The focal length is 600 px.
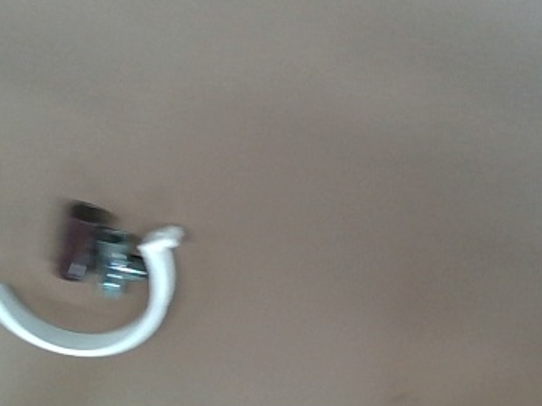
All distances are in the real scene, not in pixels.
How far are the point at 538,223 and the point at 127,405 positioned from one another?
41.6 centimetres

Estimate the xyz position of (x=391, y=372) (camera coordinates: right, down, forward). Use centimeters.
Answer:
(11.3, 16.0, 55.0)

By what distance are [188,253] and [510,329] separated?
11.57 inches

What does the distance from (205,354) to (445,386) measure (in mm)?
230

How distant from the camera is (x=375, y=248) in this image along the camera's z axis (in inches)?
19.60

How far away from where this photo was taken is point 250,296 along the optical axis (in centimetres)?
52.4

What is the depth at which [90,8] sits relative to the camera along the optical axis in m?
0.44

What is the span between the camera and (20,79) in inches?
18.08

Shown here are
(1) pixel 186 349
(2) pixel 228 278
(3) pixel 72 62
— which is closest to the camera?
(3) pixel 72 62

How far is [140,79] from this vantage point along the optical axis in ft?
1.49

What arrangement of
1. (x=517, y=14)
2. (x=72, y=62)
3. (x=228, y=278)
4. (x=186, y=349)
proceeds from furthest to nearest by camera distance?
(x=186, y=349)
(x=228, y=278)
(x=72, y=62)
(x=517, y=14)

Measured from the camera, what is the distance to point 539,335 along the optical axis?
0.53m

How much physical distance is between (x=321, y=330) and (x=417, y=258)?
0.11 metres

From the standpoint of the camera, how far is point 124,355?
559 mm

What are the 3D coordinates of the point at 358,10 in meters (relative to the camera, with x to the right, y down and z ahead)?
(0.061, -0.132, 0.425)

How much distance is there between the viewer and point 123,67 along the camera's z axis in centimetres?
45.1

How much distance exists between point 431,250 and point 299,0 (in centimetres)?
22.3

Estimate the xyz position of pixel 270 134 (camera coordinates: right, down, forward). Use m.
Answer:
(0.000, -0.052, 0.464)

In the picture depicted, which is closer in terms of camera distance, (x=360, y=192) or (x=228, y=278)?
(x=360, y=192)

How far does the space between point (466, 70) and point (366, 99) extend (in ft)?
0.24

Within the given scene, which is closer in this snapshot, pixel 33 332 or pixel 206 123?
pixel 206 123

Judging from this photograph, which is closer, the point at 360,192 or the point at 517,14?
the point at 517,14

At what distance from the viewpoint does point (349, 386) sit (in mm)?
560
